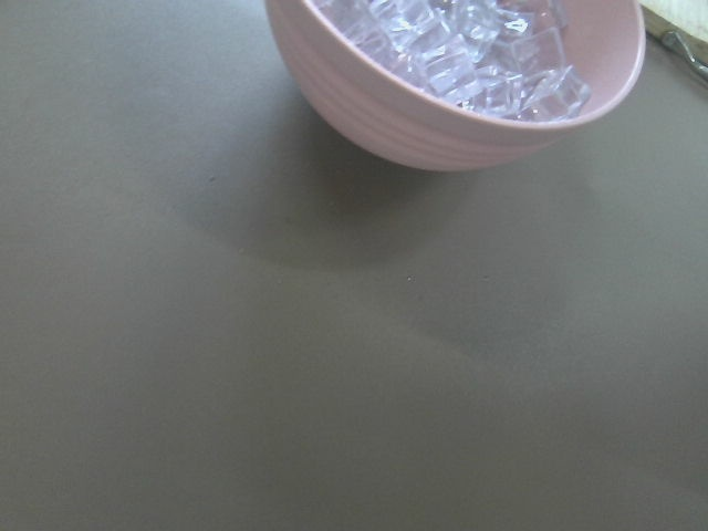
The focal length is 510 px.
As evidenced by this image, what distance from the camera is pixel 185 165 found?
0.253 meters

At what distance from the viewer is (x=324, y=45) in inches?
7.59

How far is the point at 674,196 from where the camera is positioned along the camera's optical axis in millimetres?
355

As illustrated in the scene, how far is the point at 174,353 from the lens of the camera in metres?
0.226

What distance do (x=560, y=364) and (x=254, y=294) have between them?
17.2 cm

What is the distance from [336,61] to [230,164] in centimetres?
9.1

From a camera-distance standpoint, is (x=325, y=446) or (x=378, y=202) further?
(x=378, y=202)

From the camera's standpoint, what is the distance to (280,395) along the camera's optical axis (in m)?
0.234

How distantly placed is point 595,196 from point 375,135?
184 millimetres

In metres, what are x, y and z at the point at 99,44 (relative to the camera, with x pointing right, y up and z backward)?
(-0.128, 0.113, -0.258)

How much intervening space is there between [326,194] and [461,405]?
129 mm

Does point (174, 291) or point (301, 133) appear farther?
point (301, 133)

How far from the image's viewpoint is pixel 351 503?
230 mm

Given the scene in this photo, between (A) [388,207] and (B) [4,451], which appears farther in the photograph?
(A) [388,207]

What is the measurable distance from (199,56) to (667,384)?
1.068ft

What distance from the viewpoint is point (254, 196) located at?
0.259 metres

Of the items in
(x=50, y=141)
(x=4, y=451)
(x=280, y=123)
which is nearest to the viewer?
(x=4, y=451)

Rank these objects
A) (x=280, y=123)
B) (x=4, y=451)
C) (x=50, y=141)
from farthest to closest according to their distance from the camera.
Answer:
(x=280, y=123) > (x=50, y=141) > (x=4, y=451)

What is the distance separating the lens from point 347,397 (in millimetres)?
243

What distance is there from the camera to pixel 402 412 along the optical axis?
9.82 inches

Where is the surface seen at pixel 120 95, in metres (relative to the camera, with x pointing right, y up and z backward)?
(-0.116, 0.085, -0.253)

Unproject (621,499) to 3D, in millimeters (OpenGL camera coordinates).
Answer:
(142, -123, -273)

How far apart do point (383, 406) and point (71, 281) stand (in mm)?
151
